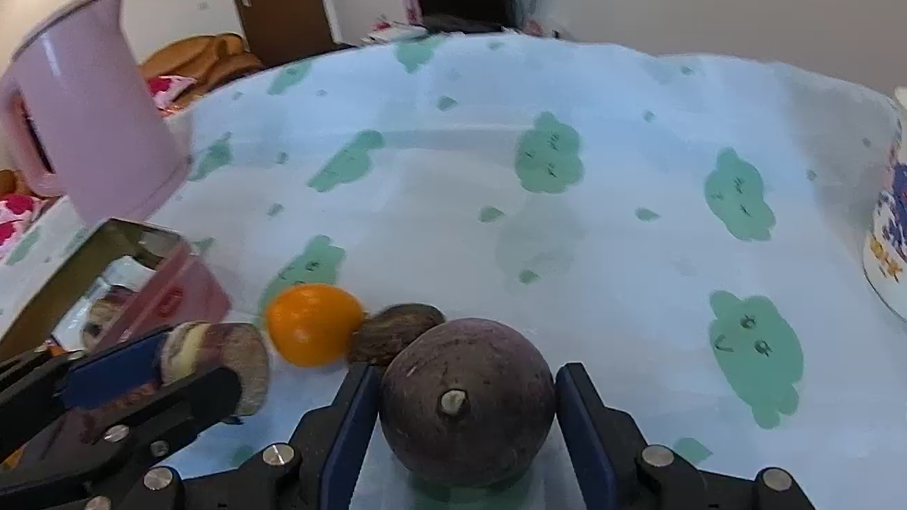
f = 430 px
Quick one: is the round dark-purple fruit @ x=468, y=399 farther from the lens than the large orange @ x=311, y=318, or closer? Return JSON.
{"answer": "closer"}
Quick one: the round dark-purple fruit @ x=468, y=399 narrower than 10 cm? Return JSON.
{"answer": true}
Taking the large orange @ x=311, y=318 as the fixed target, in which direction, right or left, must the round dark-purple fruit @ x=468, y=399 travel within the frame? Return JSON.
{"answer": "left"}
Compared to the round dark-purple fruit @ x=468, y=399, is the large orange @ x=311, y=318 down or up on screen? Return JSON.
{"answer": "up"}
